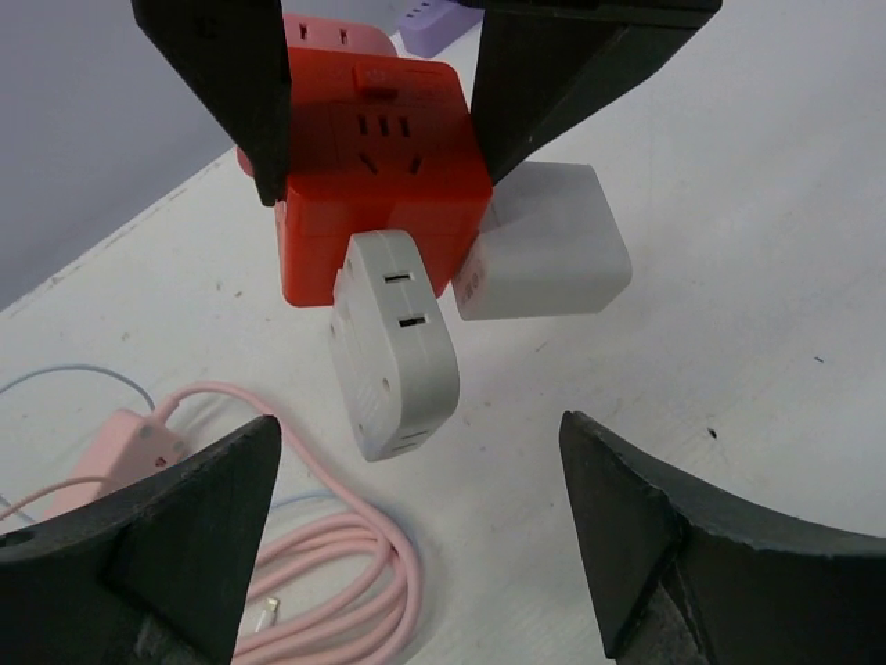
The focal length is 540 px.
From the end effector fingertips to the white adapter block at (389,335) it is 33 mm.
